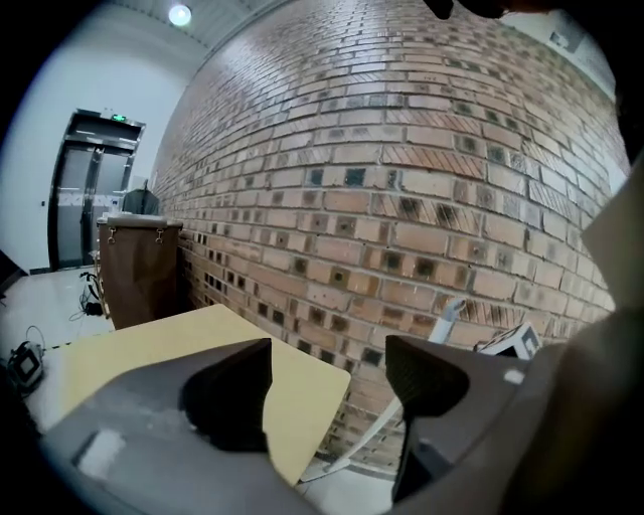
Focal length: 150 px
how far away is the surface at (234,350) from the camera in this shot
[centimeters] 6.4 cm
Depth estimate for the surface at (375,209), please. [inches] 12.4 in
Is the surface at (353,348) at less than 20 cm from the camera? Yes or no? No
